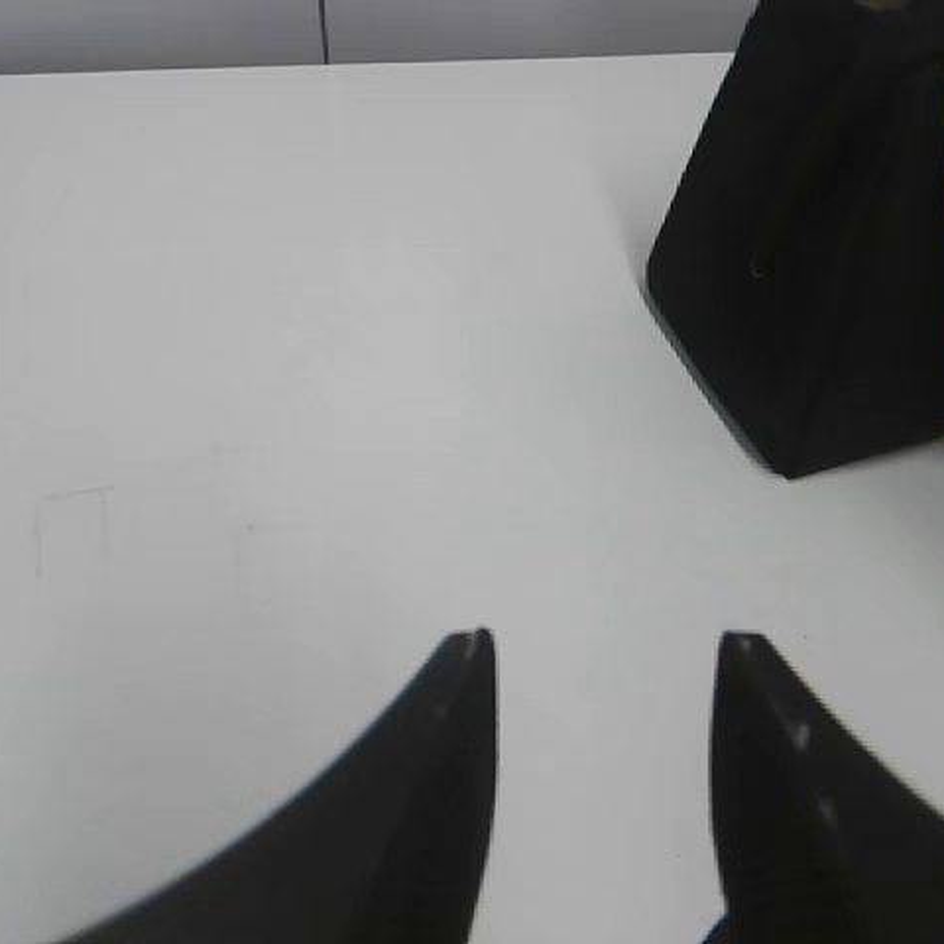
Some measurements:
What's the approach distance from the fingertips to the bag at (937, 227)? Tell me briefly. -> About 28.1 cm, forward only.
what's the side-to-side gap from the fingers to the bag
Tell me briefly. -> About 12.9 cm right.
